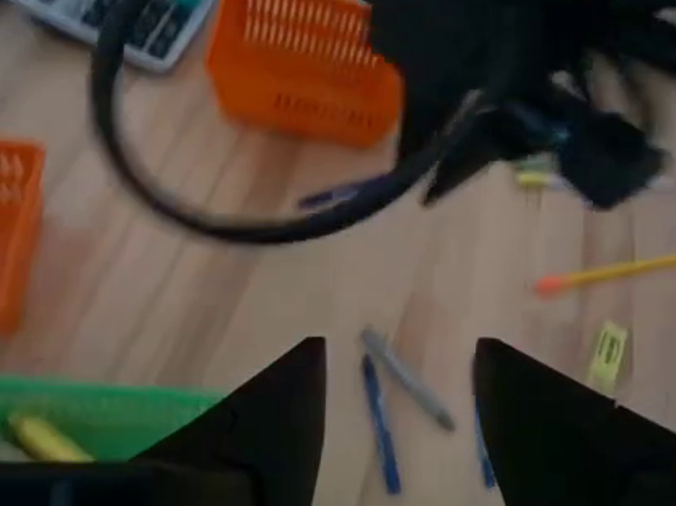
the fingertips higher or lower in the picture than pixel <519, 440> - higher
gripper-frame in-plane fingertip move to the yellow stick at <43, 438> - left by 17.5 cm and down by 11.6 cm
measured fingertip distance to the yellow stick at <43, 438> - 24.6 cm
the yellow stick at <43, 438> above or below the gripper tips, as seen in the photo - below
